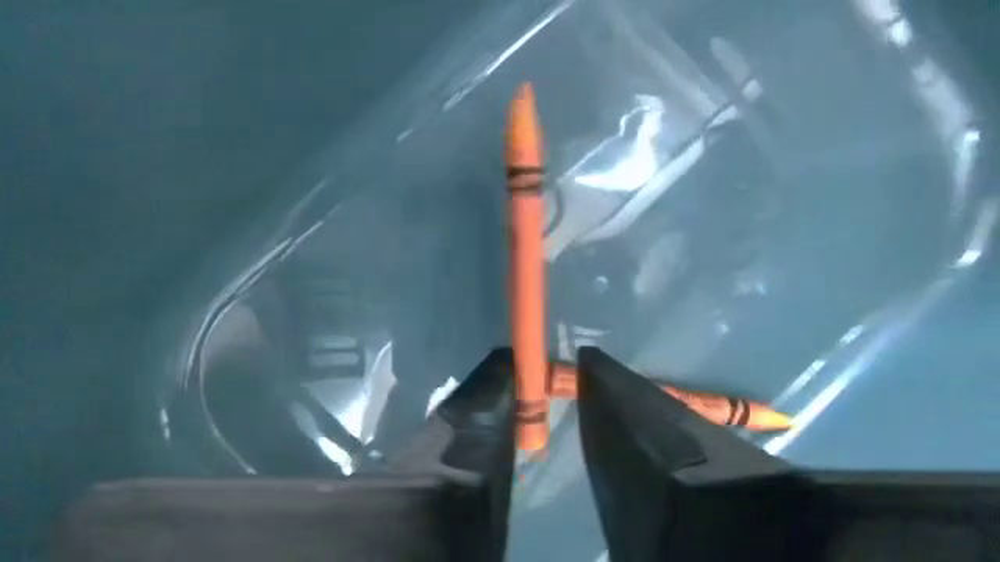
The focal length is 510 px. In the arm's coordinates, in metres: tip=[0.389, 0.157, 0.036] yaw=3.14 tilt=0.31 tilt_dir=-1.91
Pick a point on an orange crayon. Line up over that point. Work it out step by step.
Orange crayon: pixel (525, 258)
Where the gripper would land: (550, 373)
Gap right in the image ~ -0.006 m
Gap up in the image ~ 0.025 m
Image right, in the arm's axes = (cos(yaw), sin(yaw)) = (cos(3.14), sin(3.14)) = (-1.000, 0.002)
Image up, in the arm's axes = (-sin(yaw), cos(yaw)) = (-0.002, -1.000)
Move = gap right * image right + gap up * image up = -0.006 * (-1.000, 0.002) + 0.025 * (-0.002, -1.000) = (0.006, -0.025) m
Target = tip + move = (0.389, 0.157) + (0.006, -0.025) = (0.395, 0.132) m
Distance to move = sqrt(0.006**2 + (-0.025)**2) = 0.026 m
Lined up already (within 0.02 m)? 0.026 >= 0.02, so no
